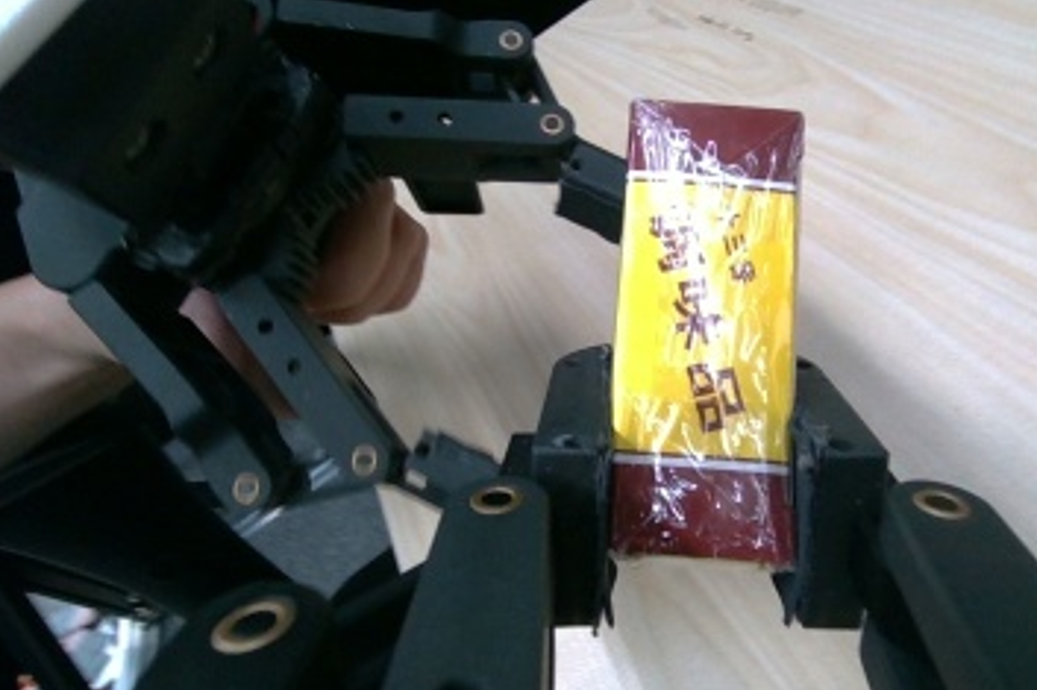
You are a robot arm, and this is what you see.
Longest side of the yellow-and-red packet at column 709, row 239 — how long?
6.4 cm or so.
